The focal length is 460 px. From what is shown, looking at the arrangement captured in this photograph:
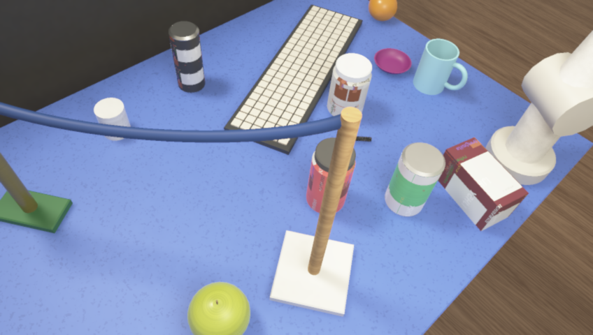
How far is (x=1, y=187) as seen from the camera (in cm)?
74.3

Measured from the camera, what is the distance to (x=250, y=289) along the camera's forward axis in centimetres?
67.0

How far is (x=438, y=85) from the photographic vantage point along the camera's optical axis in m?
0.92

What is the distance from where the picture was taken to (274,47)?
3.278 feet

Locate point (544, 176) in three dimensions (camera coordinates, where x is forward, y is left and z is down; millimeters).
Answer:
(810, -439, 17)

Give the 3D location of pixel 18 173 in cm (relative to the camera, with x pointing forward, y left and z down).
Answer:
(76.1, 46.3, 1.0)

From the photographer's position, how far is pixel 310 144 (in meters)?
0.84

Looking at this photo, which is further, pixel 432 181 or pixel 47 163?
pixel 47 163

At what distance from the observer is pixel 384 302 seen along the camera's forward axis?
2.207ft

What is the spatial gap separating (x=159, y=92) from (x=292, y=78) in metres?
0.26

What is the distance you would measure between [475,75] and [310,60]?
0.36 meters

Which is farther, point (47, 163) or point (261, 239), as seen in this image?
point (47, 163)

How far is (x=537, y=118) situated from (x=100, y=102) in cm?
73.0

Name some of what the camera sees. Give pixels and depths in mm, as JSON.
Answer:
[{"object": "bowl", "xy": [392, 61], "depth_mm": 994}, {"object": "keyboard", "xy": [296, 75], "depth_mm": 927}, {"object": "box", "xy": [480, 183], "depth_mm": 722}, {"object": "mug", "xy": [438, 68], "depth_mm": 889}]

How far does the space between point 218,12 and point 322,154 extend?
2.157 ft

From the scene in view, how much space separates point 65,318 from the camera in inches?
24.68

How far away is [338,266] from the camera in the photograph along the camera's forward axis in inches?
26.96

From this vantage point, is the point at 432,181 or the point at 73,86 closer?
the point at 432,181
